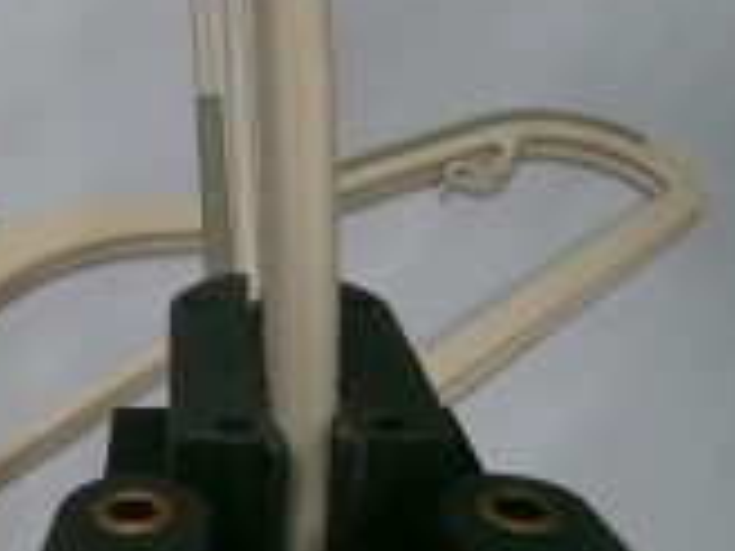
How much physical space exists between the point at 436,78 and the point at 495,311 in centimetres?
11.0

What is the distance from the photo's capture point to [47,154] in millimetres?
327

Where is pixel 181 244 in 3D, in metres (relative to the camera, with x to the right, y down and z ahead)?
(-0.061, -0.010, 0.310)

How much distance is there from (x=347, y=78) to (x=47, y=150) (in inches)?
4.60

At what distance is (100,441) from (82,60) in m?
0.163

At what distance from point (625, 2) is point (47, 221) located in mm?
256

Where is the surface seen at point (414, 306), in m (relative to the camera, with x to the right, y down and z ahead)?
(0.013, 0.010, 0.314)

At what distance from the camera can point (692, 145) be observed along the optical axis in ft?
1.245

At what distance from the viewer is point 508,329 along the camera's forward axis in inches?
12.25

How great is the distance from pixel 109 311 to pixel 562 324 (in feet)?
0.462

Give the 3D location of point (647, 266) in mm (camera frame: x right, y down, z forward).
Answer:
(88, -3, 340)

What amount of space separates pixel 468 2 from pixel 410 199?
4.45 inches

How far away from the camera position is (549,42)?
403 mm

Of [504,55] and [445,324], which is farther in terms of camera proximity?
[504,55]

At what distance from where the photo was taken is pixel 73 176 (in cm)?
32.4

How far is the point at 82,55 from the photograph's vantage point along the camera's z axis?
1.181 feet

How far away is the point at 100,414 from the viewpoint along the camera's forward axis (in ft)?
0.881

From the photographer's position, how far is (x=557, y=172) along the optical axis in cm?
36.1

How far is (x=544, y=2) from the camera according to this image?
41.9 cm
